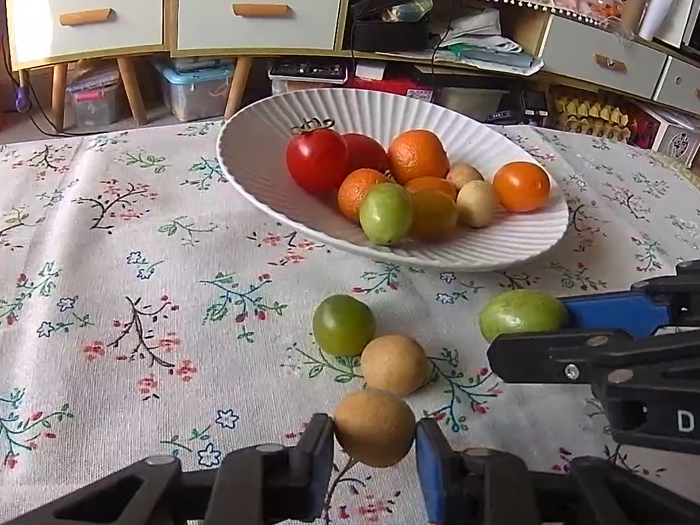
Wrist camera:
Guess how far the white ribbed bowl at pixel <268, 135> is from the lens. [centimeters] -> 29.6 cm
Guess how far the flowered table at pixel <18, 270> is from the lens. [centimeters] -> 22.3 cm
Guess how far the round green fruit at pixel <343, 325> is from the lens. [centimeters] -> 21.3 cm
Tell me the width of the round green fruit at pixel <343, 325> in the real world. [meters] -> 0.027 m
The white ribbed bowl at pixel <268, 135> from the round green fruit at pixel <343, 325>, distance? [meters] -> 0.152 m
